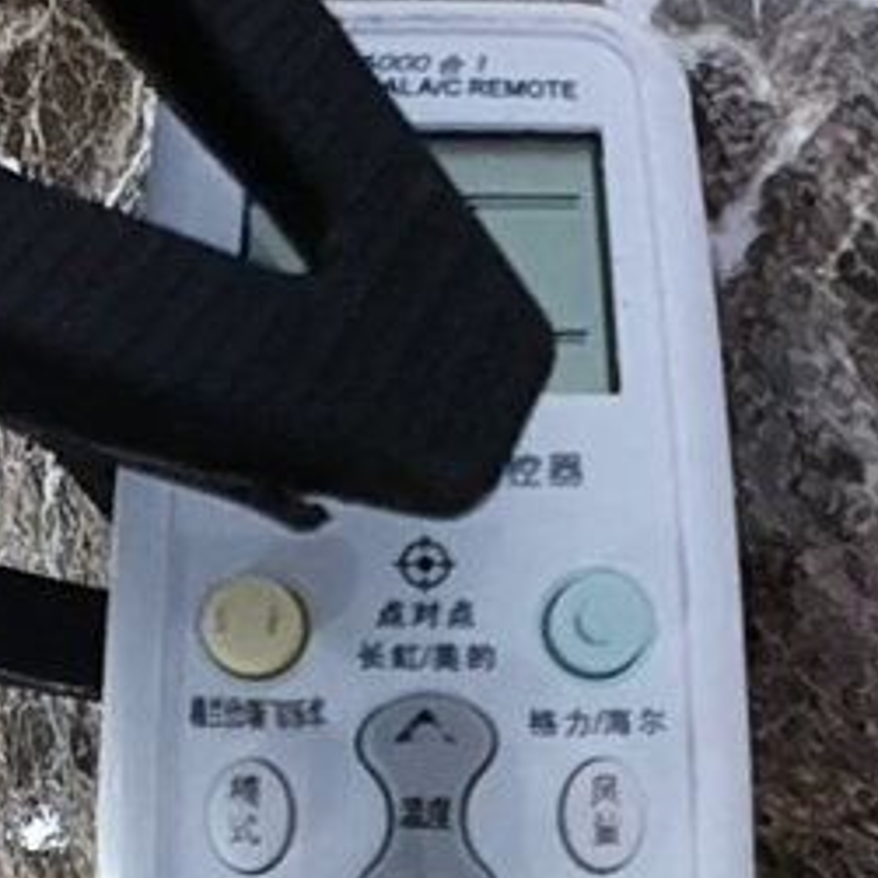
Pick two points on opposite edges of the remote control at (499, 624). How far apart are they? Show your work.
Physical span ≈ 4.6 cm
Edges: (113, 624), (739, 624)
Apparent span = 739 - 113 = 626 px
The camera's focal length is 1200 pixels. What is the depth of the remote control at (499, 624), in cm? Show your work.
Distance from the camera = focal length * physical span / apparent span = 1200 * 4.6 / 626 = 8.8 cm
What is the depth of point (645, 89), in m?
0.102
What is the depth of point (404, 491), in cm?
6.9
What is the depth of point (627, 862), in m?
0.079
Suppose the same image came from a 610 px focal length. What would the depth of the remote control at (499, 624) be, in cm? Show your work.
Distance from the camera = focal length * physical span / apparent span = 610 * 4.6 / 626 = 4.5 cm
